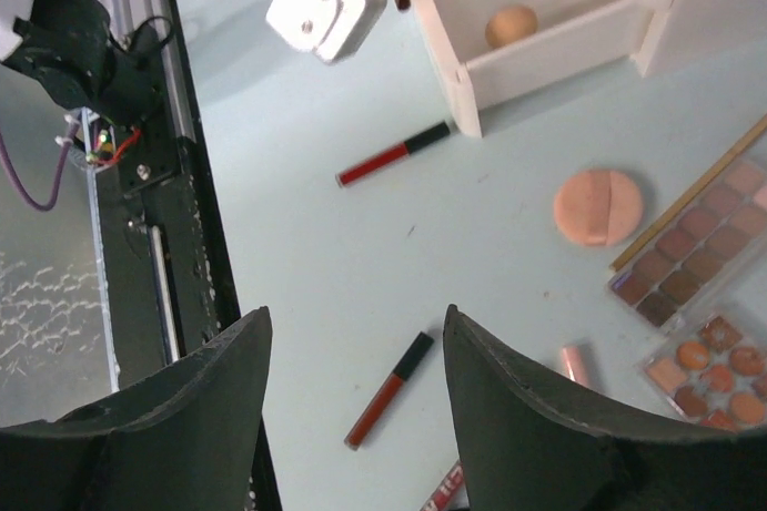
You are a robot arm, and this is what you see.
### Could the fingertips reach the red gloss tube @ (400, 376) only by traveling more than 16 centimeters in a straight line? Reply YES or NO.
YES

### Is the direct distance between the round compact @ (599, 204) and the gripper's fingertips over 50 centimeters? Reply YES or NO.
NO

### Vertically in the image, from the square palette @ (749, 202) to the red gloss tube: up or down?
down

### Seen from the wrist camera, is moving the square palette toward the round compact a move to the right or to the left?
left

